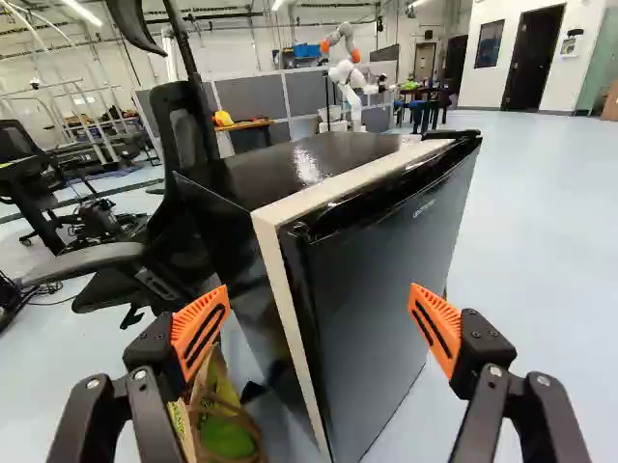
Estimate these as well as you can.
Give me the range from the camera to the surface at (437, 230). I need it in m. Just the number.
0.43

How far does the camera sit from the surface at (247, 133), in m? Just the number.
2.93

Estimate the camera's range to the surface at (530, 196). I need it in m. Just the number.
1.93

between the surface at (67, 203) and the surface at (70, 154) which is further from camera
surface at (70, 154)

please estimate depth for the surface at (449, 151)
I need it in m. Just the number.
0.39

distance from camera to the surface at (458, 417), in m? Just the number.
0.71

